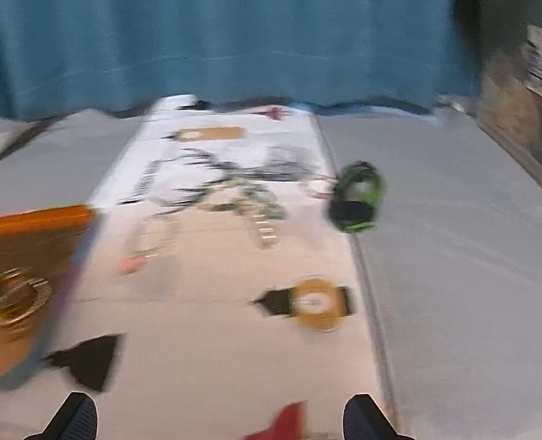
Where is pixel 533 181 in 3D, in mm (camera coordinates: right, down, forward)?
(415, -84, 492)

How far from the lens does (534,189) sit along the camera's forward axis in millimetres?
472

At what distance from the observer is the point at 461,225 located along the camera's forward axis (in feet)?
1.301

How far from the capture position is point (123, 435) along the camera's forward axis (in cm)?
20.1

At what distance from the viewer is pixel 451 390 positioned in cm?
23.1

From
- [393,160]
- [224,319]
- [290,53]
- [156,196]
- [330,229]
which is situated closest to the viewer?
[224,319]

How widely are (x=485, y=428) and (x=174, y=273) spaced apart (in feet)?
0.949

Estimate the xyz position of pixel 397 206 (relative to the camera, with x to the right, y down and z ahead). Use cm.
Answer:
(14.7, -1.9, 42.4)

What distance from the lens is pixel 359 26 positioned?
0.583m

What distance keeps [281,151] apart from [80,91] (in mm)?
482

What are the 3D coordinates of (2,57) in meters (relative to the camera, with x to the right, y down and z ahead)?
(-0.542, -0.387, 0.607)

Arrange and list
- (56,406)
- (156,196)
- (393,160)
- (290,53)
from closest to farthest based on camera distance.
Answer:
1. (56,406)
2. (156,196)
3. (393,160)
4. (290,53)

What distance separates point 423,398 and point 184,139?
1.680 ft

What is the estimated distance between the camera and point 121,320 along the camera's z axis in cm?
28.4

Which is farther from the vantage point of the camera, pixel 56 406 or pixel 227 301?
pixel 227 301

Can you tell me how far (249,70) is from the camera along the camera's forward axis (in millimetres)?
652

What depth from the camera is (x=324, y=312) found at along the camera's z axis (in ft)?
0.961

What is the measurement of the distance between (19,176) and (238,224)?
430 millimetres

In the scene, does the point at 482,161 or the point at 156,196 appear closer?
the point at 156,196

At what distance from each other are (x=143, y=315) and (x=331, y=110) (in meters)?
0.544

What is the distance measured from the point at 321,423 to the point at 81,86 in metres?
0.778

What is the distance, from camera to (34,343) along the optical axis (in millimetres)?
260

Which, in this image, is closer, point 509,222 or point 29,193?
point 509,222
